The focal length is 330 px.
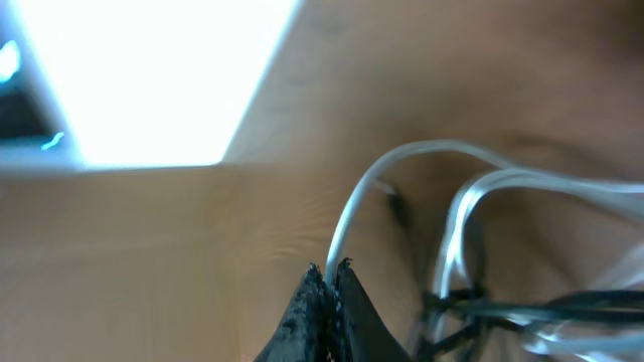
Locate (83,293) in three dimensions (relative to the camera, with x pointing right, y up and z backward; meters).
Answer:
(-0.562, -0.271, -0.770)

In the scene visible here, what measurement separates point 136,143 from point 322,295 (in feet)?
2.772

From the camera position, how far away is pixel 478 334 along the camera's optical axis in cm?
22.6

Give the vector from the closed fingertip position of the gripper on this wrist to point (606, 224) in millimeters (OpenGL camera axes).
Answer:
(147, 12, -70)

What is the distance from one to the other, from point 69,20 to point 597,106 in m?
0.585

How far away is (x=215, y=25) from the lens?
496mm

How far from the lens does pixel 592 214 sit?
17.0 centimetres

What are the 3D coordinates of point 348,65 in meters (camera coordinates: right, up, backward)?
(0.033, 0.126, -0.361)

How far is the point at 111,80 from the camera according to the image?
568 mm

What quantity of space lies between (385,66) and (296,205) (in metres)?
0.265

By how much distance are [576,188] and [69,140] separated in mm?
898

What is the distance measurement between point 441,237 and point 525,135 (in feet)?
0.329

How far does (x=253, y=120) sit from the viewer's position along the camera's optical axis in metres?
0.677

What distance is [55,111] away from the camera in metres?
0.621

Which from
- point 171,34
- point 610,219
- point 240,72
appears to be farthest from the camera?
point 240,72

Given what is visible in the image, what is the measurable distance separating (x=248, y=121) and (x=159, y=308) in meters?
0.534

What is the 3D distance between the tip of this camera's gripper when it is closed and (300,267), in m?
0.419

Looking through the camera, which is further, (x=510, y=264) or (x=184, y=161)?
(x=184, y=161)

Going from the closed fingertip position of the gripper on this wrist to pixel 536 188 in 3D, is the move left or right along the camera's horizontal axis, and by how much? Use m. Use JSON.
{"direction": "right", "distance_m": 0.130}

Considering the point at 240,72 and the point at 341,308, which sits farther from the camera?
the point at 240,72

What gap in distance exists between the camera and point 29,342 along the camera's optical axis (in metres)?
0.705

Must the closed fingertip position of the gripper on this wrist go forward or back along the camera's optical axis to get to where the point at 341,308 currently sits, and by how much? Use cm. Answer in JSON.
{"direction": "back", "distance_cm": 2.3}

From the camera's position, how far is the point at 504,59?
8.13 inches

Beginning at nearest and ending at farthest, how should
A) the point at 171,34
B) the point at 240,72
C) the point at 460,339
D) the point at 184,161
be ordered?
the point at 460,339 → the point at 171,34 → the point at 240,72 → the point at 184,161

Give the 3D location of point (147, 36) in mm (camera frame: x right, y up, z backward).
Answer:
(-260, 217, -491)

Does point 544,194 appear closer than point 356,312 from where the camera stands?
No

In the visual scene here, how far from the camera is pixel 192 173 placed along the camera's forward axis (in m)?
0.979
